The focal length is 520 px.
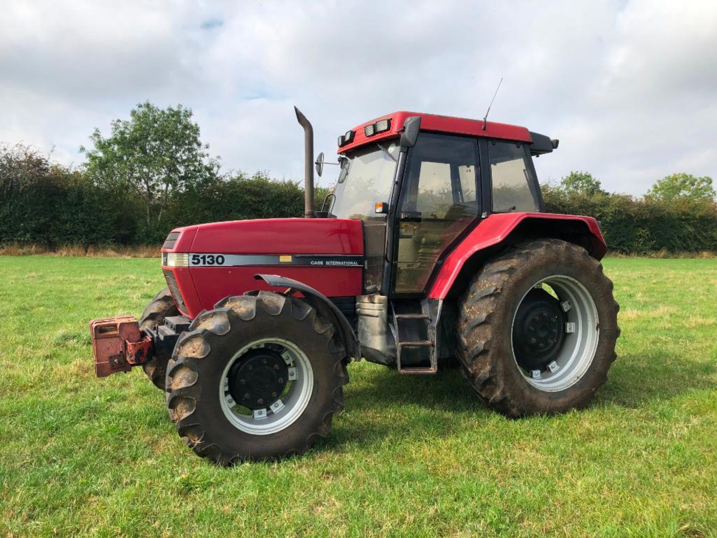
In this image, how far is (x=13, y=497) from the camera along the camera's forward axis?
282 cm

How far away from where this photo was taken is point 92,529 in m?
2.55

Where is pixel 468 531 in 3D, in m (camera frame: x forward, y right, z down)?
(2.57, 0.55, 1.31)

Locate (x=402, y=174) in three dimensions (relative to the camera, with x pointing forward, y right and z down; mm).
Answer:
(4152, 355, -756)

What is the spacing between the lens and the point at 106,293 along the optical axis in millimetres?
10758

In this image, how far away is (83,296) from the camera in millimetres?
10359

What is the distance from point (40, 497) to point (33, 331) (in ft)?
16.8

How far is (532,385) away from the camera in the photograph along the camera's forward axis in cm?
421

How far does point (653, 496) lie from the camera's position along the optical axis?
288cm

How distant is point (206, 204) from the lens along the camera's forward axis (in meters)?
24.8

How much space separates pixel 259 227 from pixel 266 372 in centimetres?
111

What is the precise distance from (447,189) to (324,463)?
2.41 meters

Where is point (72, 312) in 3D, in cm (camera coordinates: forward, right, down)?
(864, -477, 73)

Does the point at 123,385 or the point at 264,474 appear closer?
the point at 264,474

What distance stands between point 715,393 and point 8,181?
26.4 meters

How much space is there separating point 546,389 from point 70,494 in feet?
11.4

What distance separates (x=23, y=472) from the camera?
3111 mm

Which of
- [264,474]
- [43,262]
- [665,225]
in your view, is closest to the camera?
[264,474]

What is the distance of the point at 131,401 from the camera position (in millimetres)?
4535

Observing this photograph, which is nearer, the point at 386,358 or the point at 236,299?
the point at 236,299

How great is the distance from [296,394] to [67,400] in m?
2.26

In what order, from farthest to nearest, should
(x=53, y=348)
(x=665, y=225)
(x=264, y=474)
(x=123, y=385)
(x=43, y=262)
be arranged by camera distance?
(x=665, y=225)
(x=43, y=262)
(x=53, y=348)
(x=123, y=385)
(x=264, y=474)
